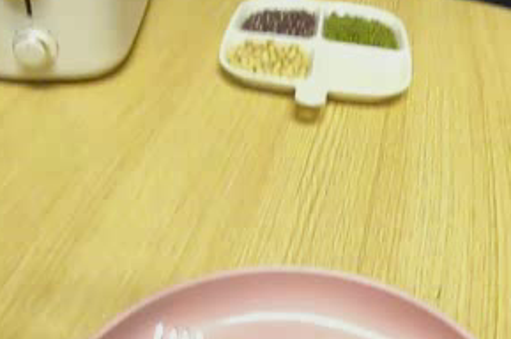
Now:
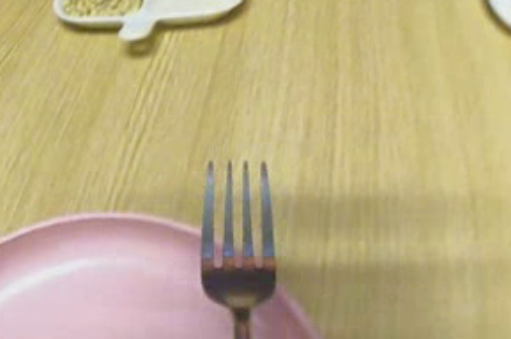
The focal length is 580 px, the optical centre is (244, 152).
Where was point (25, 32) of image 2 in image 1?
[182, 77]
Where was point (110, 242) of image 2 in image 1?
[303, 296]
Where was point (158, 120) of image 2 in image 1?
[330, 186]
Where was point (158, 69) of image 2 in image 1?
[325, 138]
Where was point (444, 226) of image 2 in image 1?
out of view
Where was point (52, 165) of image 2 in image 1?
[221, 212]
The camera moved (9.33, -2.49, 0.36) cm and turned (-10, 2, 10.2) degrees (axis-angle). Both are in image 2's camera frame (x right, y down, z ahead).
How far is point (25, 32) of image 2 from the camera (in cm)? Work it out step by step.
Same point in image 1: (182, 77)
Lens distortion: too large to triangulate
Depth by eye ≈ 43.7 cm
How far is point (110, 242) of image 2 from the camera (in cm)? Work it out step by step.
Same point in image 1: (303, 296)
Lens distortion: too large to triangulate
Depth by eye ≈ 27.5 cm
